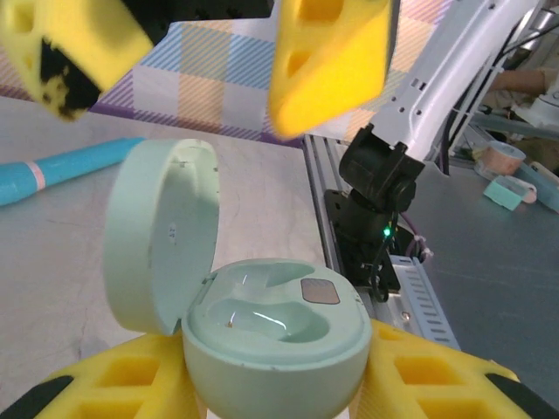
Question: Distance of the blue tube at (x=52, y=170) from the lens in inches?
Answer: 16.3 in

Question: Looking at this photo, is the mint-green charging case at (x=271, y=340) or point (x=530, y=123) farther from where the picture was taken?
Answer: point (x=530, y=123)

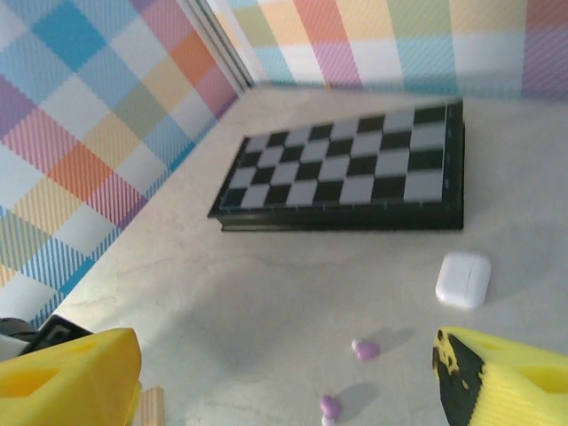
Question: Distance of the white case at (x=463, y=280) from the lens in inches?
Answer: 13.4 in

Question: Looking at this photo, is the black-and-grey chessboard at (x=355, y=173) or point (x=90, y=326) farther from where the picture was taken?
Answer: point (x=90, y=326)

